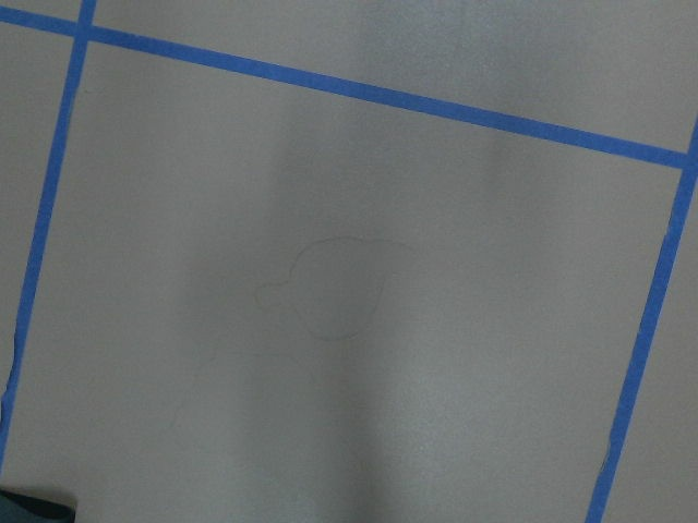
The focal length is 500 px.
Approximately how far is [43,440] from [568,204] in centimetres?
39.1

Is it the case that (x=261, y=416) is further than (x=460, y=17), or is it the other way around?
(x=261, y=416)

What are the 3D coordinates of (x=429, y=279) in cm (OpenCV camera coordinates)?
(5.2, 1.3, 32.8)

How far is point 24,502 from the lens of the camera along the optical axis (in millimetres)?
351

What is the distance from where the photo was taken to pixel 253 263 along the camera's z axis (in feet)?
1.099

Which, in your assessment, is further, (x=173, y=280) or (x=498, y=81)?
(x=173, y=280)

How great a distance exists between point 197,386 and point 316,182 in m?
0.160

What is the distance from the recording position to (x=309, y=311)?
1.098ft

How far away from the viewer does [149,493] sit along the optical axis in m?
0.348

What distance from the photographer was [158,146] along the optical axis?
0.335m

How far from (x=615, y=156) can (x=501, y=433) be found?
0.192 m

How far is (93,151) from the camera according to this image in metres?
0.338

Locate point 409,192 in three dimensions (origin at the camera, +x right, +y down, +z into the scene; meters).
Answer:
(0.039, -0.044, 0.326)

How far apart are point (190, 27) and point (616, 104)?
0.910ft

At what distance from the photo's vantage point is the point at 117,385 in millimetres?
346

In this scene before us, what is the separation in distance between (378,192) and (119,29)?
0.203 m

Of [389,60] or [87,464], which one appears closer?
[389,60]

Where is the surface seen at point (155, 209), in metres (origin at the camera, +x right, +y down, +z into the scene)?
(-0.130, -0.033, 0.337)

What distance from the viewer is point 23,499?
1.156 feet

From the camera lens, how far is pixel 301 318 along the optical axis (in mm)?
335

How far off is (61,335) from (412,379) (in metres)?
0.242
